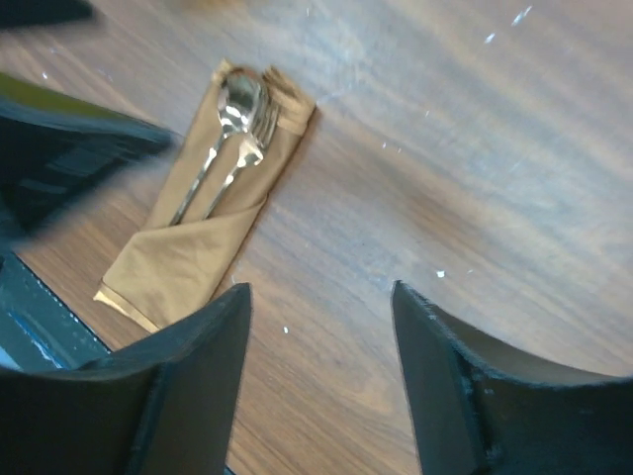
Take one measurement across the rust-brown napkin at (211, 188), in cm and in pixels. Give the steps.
Actual span ≈ 25.5 cm
Endpoints: (138, 324), (276, 70)
Span in the image = √((276 − 138)² + (324 − 70)²) = 289 px
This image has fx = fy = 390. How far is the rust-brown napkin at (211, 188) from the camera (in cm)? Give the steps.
Distance from the camera = focal length × actual span / span in the image = 390 × 25.5 / 289 = 34.4 cm
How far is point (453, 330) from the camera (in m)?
0.096
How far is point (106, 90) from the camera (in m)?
0.367
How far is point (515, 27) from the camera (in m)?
0.254
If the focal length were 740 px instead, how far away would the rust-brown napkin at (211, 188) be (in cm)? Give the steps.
Distance from the camera = focal length × actual span / span in the image = 740 × 25.5 / 289 = 65.3 cm
